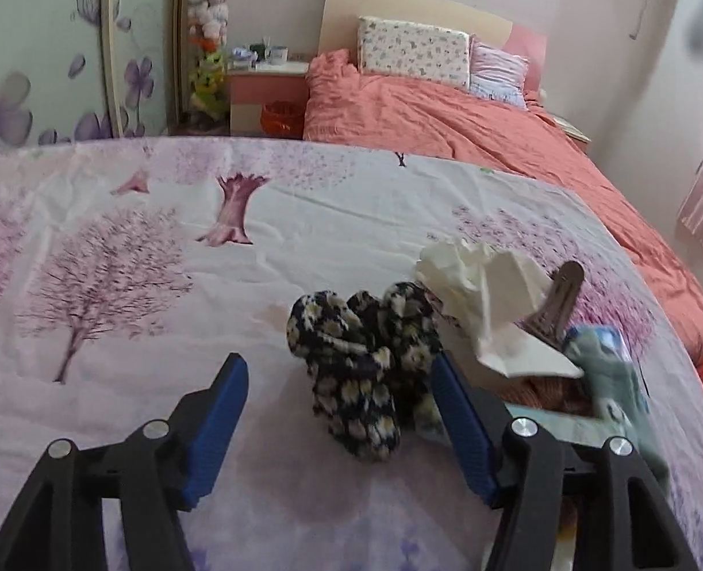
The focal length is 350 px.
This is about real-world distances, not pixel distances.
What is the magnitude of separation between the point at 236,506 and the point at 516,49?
2.489m

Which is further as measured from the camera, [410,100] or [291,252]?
[410,100]

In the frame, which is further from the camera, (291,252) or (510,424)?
(291,252)

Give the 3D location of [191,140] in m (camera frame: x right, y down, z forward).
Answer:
(-0.170, -0.154, 0.326)

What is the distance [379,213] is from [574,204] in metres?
0.287

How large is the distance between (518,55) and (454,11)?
51.1 cm

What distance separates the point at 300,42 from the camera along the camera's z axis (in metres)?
1.688

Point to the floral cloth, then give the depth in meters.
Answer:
[113,256], 0.198 meters

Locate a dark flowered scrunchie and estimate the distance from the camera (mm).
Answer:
[360, 359], 130 mm

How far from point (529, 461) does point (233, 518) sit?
0.118 metres

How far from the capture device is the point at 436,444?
0.510ft

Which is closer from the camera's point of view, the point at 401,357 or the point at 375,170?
the point at 401,357

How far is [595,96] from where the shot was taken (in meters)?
1.989

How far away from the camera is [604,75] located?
1848 mm

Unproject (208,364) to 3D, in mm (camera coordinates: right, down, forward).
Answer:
(-71, 40, 165)

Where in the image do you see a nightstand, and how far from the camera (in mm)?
(265, 89), 1572 mm

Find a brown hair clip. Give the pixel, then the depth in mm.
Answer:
(560, 301), 227 mm

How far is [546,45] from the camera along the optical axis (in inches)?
67.98

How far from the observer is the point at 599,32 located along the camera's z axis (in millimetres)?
1588

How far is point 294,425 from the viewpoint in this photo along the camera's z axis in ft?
0.499

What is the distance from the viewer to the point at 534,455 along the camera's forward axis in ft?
0.213
